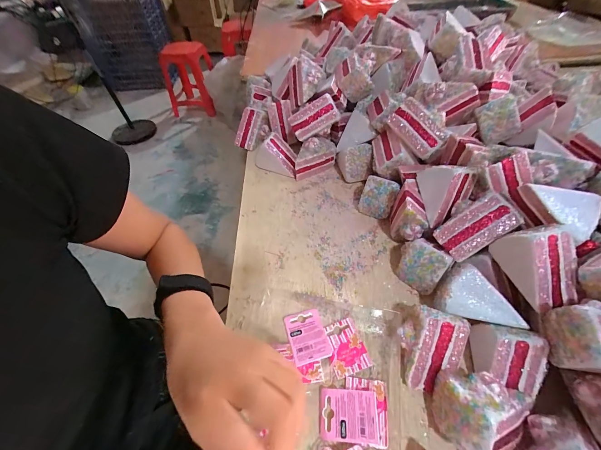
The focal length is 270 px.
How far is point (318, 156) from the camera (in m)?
0.485
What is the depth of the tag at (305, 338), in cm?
32.5
